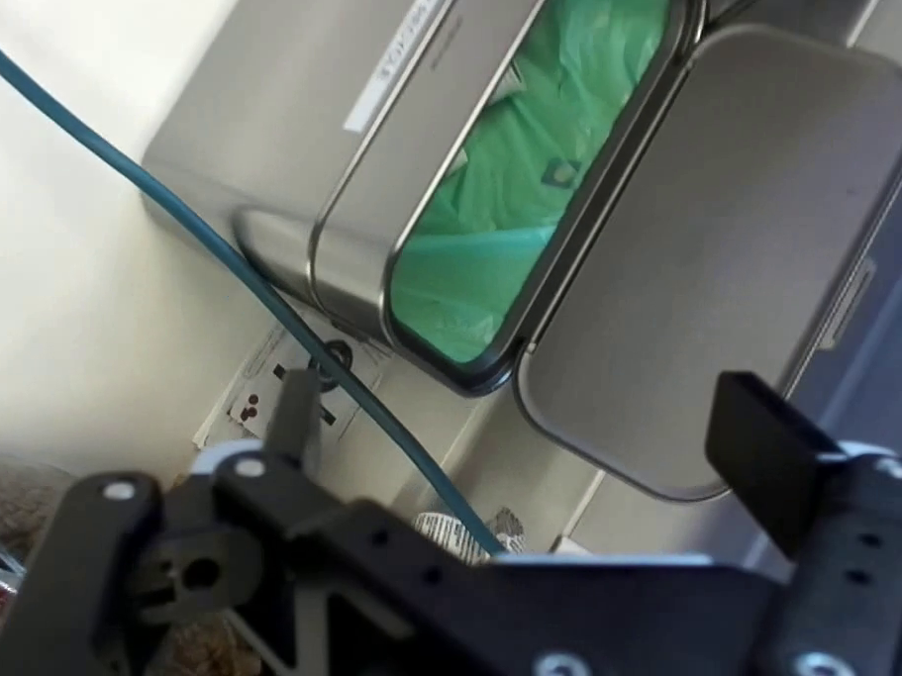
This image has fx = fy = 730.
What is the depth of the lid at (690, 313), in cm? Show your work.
Actual size ≈ 23.3 cm
Edge pixels: (603, 466), (842, 49)
Size in pixels = √((842 - 603)² + (466 - 49)²) = 481 px
Distance = focal length · actual size / size in pixels = 730 · 23.3 / 481 = 35.4 cm
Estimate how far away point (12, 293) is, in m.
0.391
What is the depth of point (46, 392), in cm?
42.3
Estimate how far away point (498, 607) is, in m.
0.077
